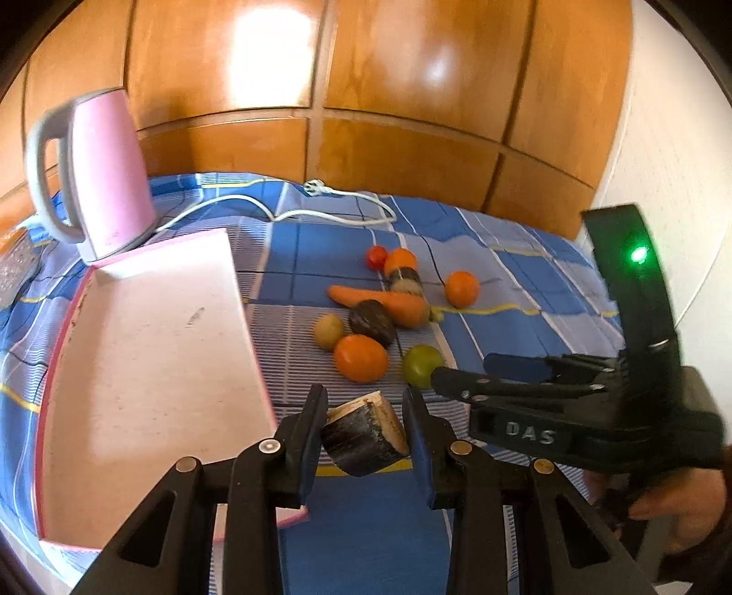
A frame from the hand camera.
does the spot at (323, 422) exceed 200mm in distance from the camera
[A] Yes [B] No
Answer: [B]
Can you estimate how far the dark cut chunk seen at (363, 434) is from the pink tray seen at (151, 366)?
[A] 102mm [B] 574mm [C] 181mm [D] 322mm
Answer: [C]
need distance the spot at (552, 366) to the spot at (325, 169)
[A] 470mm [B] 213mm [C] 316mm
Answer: [A]
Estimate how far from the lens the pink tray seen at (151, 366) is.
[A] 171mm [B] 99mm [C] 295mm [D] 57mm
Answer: [A]
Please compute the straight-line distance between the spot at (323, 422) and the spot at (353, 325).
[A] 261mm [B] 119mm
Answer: [B]
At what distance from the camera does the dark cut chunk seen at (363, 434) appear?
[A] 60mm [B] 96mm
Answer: [B]
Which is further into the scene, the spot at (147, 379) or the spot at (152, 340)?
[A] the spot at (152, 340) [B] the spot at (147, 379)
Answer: [A]
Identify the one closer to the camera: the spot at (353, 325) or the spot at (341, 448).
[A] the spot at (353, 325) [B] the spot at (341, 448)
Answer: [B]
